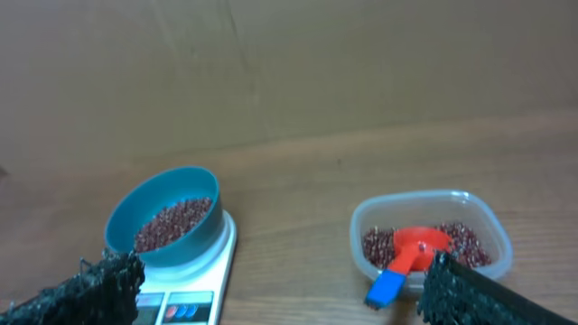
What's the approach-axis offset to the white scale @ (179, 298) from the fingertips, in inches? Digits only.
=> 8.1
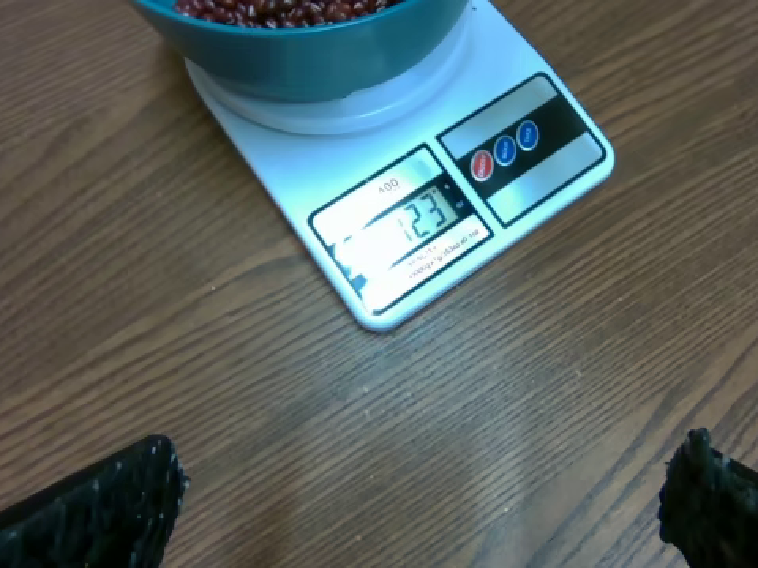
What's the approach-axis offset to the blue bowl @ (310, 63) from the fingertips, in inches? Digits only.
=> 5.1
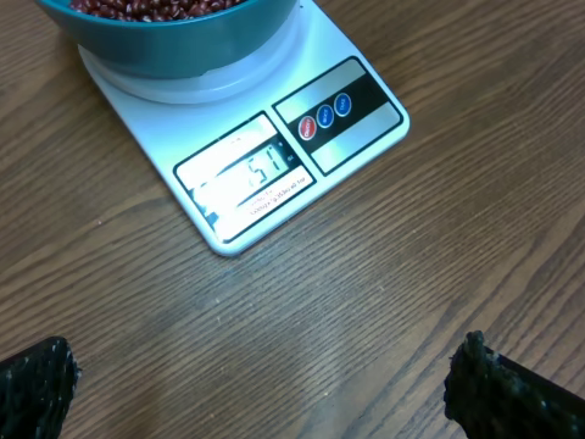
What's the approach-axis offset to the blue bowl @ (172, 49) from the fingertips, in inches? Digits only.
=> 5.1
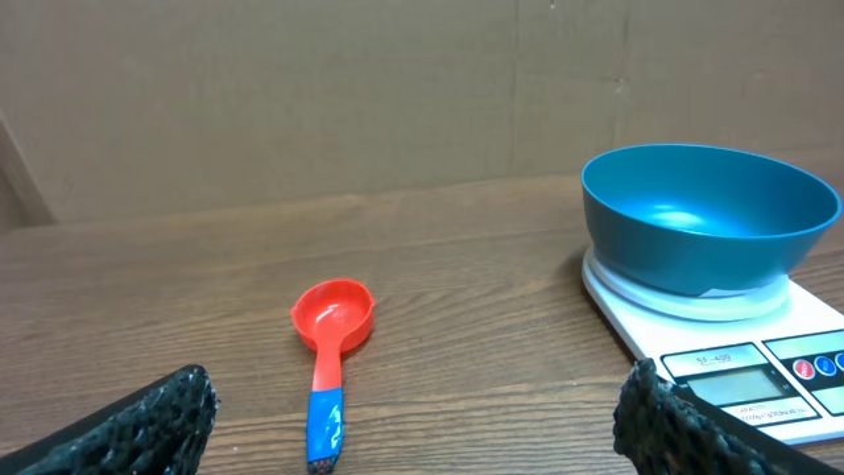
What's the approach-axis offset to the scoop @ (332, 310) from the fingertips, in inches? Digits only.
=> 9.1
